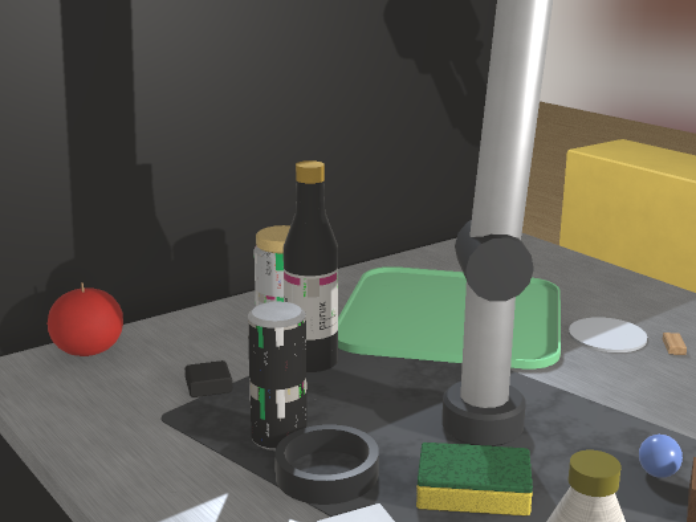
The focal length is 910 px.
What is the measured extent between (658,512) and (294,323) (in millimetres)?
359

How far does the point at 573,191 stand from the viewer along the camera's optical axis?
6.875ft

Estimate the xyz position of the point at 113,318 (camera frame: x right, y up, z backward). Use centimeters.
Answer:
(-26.1, -6.4, -105.2)

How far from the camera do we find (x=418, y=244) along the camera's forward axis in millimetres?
1453

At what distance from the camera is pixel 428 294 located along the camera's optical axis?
123.4cm

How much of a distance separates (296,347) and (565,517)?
1.182ft

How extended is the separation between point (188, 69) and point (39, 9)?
0.617 feet

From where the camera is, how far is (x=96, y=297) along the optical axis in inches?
41.36

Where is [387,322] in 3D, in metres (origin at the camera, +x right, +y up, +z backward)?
(0.050, -0.077, -1.148)

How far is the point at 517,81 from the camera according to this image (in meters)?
0.77

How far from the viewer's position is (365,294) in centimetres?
123.4

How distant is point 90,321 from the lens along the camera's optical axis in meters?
1.03

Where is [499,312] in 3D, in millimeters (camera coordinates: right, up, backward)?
(141, -48, -845)

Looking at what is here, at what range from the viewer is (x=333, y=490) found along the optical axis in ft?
2.60

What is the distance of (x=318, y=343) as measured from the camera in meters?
1.02
